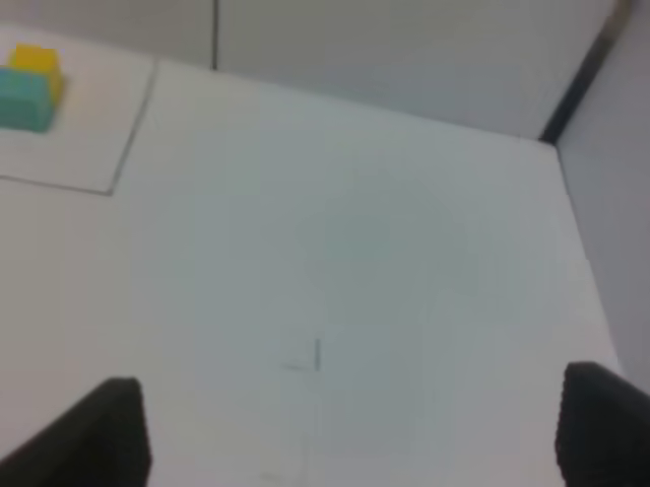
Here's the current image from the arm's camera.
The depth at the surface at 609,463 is 4 inches.
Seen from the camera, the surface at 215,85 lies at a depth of 28 inches.
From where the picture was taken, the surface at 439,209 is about 26 inches away.
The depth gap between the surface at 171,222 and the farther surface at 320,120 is 6 inches.
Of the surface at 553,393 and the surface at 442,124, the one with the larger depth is the surface at 442,124.
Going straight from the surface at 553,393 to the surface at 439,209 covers 9 inches.
